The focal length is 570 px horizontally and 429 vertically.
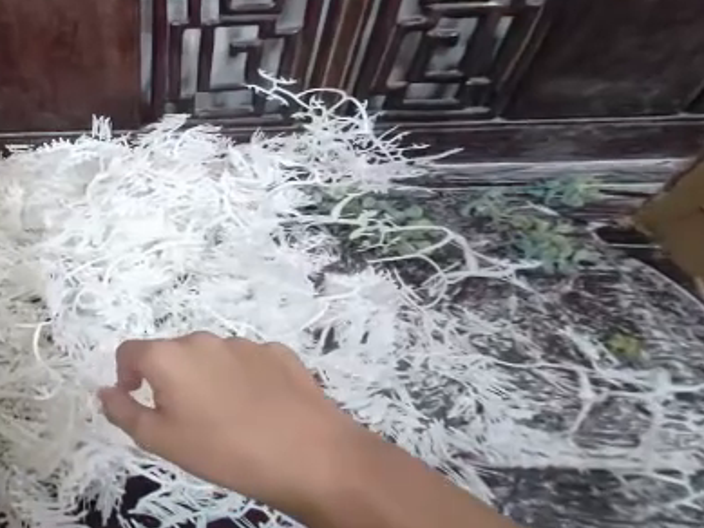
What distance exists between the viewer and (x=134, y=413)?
26.7 cm

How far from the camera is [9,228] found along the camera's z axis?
485 mm

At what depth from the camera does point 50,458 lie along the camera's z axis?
328mm

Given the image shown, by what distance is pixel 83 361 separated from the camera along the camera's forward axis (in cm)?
36.6

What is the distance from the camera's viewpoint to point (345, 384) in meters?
0.496

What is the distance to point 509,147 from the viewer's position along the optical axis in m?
0.804

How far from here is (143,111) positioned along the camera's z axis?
0.605 meters

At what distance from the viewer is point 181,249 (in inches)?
19.23

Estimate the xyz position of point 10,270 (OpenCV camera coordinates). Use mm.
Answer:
(-291, 15, 452)

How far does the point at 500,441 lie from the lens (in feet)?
1.693

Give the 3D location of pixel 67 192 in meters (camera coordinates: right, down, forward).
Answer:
(-0.268, -0.092, 0.520)
